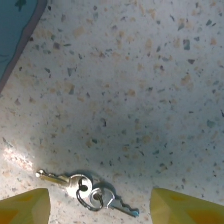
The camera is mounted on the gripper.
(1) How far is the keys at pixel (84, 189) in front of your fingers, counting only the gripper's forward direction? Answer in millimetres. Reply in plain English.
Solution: Around 13mm forward.
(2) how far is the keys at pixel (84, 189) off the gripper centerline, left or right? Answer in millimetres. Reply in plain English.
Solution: Approximately 8mm left.
